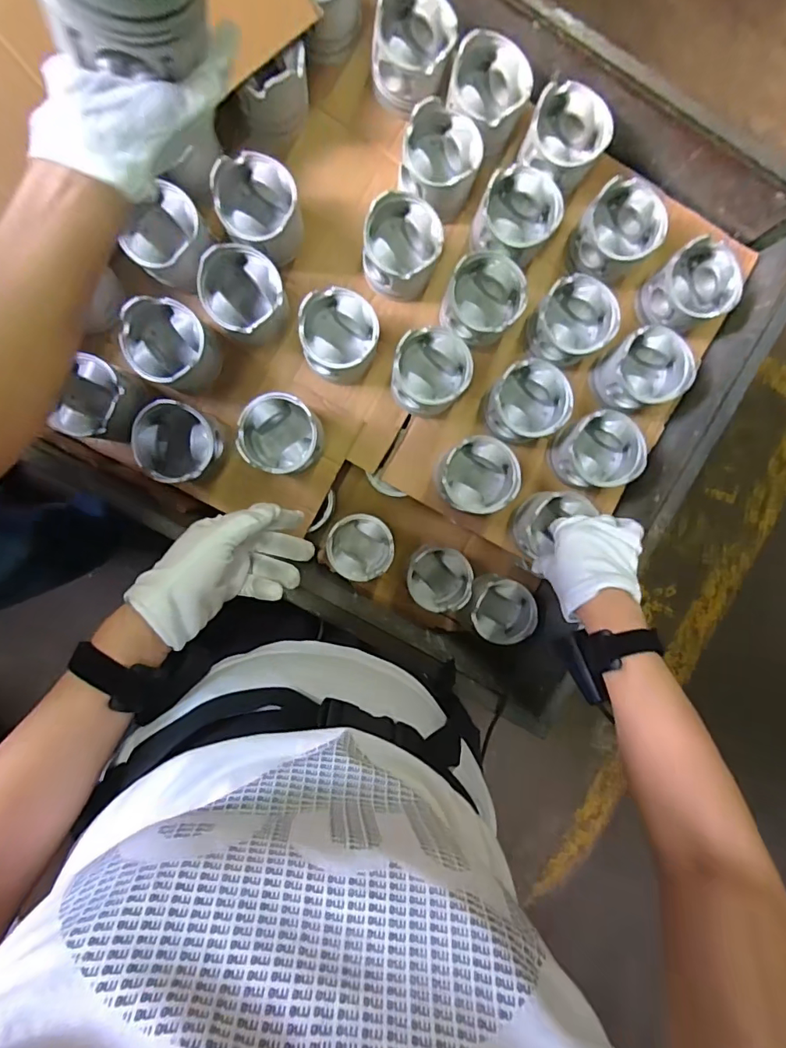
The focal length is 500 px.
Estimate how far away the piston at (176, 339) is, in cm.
60.5
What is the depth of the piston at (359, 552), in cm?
72.8
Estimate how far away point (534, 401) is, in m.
0.59
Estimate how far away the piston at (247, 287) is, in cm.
60.6
